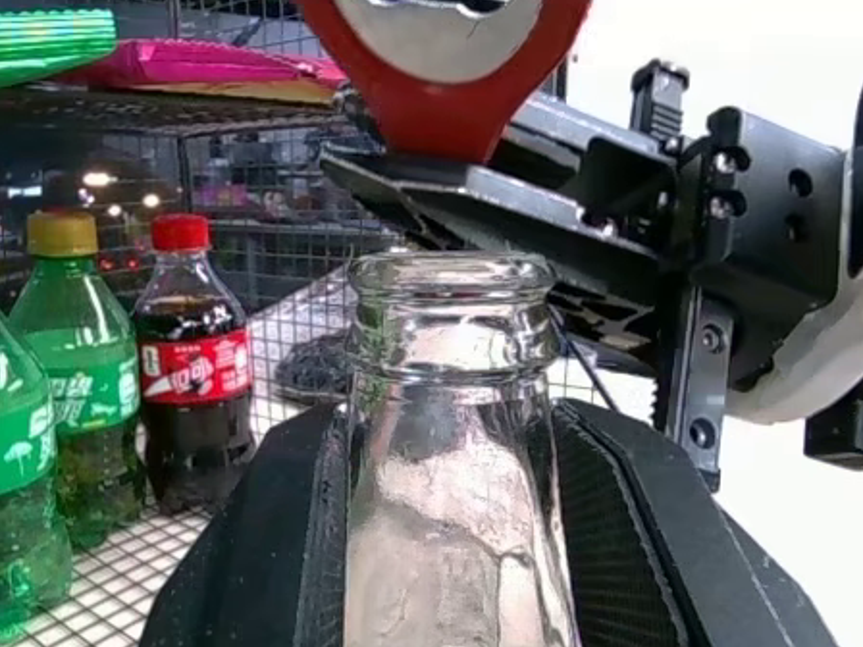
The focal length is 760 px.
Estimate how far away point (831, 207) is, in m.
0.143
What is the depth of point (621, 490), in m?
0.080
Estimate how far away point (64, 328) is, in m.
0.345
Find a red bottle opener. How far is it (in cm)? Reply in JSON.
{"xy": [444, 74], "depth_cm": 11.2}
